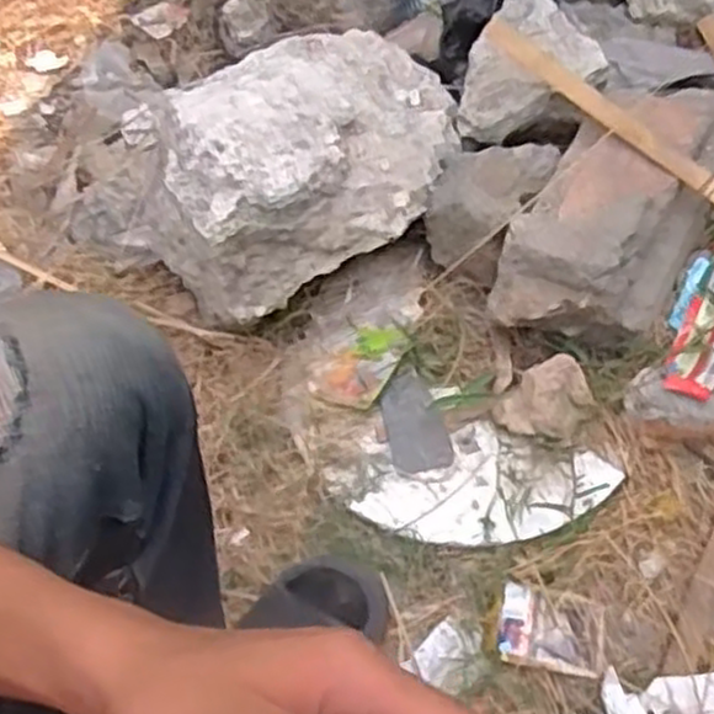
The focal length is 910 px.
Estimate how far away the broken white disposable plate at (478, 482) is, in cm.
89.1
